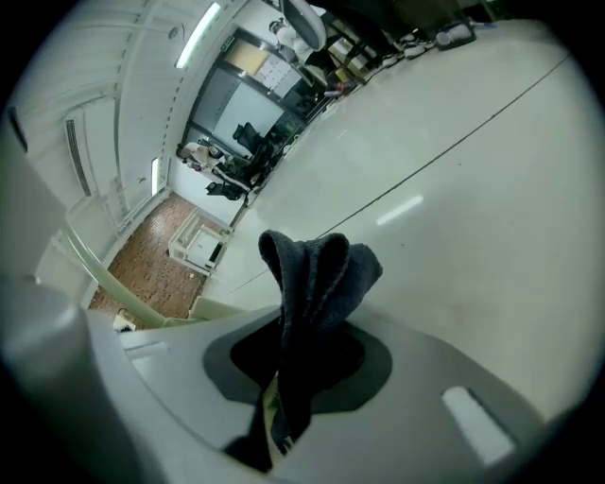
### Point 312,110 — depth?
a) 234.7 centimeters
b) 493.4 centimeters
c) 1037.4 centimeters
a)

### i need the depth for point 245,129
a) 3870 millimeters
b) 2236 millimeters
b)

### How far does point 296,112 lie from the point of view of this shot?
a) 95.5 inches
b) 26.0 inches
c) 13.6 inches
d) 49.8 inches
a)

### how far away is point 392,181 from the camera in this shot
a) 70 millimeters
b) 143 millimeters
b)

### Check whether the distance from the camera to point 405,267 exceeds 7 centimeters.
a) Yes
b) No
a)

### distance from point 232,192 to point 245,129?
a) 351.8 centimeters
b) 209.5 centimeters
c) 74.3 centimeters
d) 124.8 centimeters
d)

